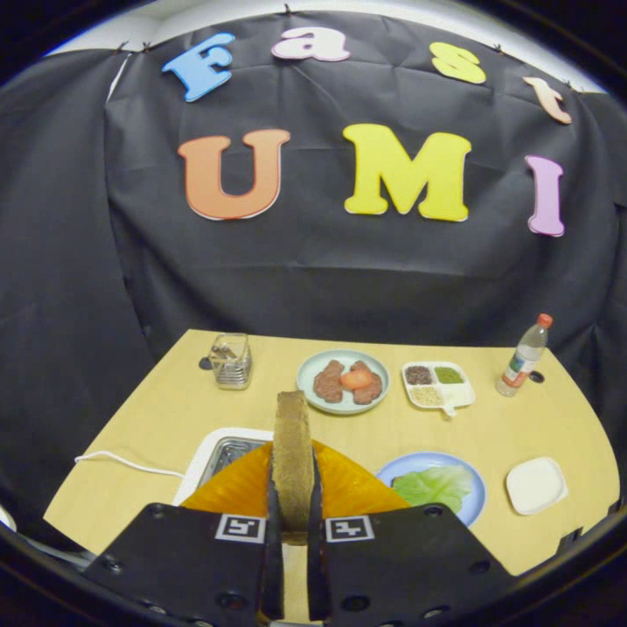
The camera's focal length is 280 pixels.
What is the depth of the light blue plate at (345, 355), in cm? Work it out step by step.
Real span ≈ 20.2 cm
Edge pixels: (296, 381), (389, 381)
Span in pixels = 389 − 296 = 93 px
Depth = focal length × real span ÷ span in pixels = 280 × 20.2 ÷ 93 = 60.8 cm
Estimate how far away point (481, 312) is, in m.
0.77
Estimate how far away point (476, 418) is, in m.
0.47
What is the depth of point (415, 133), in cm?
54.7
